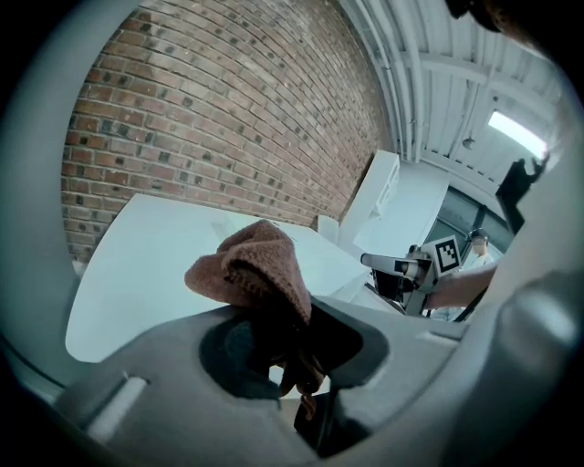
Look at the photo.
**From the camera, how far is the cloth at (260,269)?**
6.1 cm

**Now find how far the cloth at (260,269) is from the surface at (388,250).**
294.3 cm

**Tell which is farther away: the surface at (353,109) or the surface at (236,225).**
The surface at (353,109)

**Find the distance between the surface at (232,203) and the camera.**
70.6 cm

